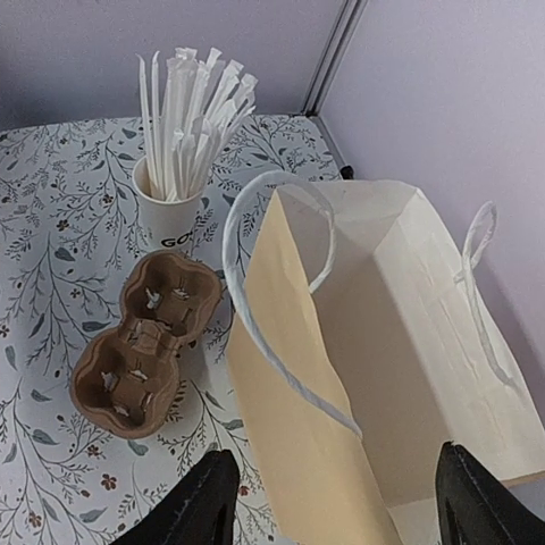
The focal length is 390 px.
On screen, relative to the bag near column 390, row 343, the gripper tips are lower.
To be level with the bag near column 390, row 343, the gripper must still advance 7.4 inches.
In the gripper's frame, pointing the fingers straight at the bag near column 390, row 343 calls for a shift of 1.9 inches to the right and 3.8 inches down.
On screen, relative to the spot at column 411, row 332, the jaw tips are lower.
